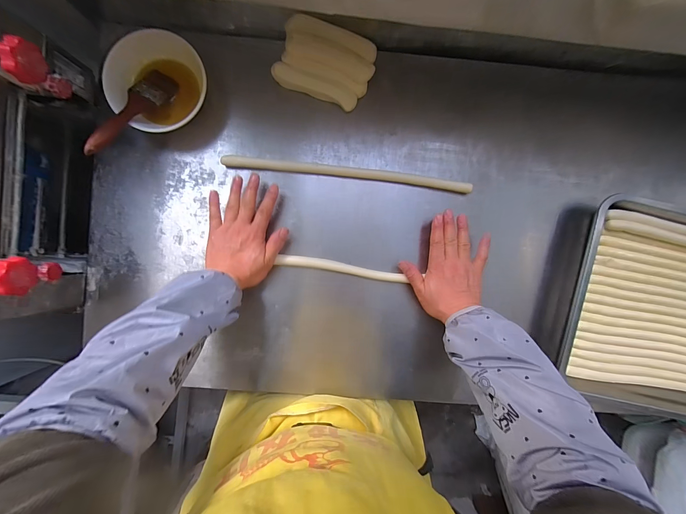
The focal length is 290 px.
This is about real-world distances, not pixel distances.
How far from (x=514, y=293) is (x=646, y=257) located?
21.7 centimetres

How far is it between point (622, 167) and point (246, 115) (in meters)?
0.653

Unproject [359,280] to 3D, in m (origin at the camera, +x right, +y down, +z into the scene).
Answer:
(0.031, 0.044, 0.547)

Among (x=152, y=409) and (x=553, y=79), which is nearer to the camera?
(x=152, y=409)

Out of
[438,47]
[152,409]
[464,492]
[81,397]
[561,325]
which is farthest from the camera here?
[464,492]

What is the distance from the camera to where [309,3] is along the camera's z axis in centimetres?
33.4

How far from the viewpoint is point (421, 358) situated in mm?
520

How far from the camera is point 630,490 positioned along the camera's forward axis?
258mm

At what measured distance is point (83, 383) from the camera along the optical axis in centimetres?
24.2

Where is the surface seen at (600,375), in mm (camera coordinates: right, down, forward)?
(454, 208, 509)

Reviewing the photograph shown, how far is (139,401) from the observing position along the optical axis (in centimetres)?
26.9

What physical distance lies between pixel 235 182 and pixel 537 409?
50.4 cm

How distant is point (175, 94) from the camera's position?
0.472 meters

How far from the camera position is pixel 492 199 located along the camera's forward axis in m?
0.516

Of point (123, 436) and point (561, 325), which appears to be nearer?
point (123, 436)

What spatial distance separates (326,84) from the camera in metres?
0.471

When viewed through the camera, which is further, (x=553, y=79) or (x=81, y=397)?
(x=553, y=79)

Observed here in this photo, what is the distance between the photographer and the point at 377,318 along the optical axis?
546 mm

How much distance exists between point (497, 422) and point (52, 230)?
771 millimetres

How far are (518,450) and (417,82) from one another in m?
0.530

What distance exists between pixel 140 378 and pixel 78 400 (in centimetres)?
4.3

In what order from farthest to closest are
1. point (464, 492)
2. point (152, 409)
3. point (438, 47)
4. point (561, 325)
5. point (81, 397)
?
point (464, 492) → point (561, 325) → point (438, 47) → point (152, 409) → point (81, 397)

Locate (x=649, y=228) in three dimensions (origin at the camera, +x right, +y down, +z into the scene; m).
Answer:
(0.526, -0.049, 0.495)
